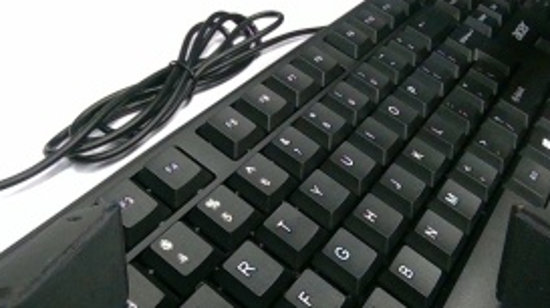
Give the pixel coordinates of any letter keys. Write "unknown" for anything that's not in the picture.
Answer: (331, 206)
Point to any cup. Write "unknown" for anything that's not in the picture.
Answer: unknown
